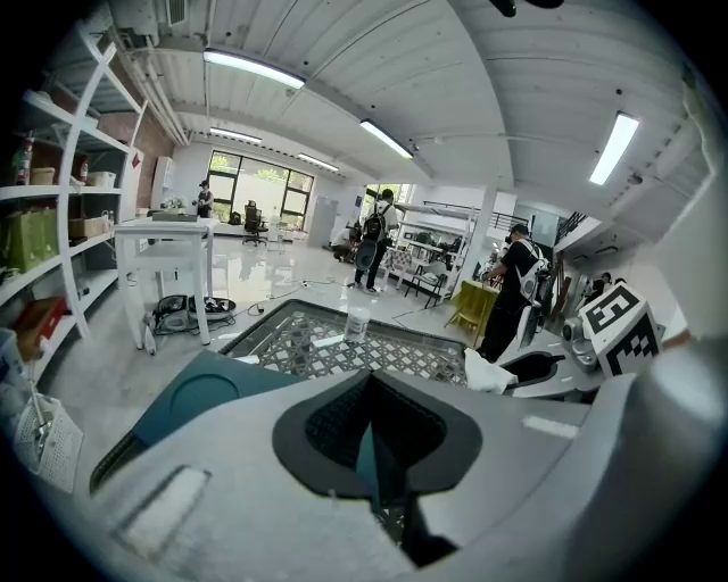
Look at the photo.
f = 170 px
Question: Can you tell if the backpack at [372, 233] is more than 10 feet away from the camera?
Answer: no

Question: Can you tell if point [296, 258] is more than 20 feet away from the camera?
Answer: no

Question: Can you tell if point [422, 151] is more than 4.4 feet away from the camera?
Answer: yes

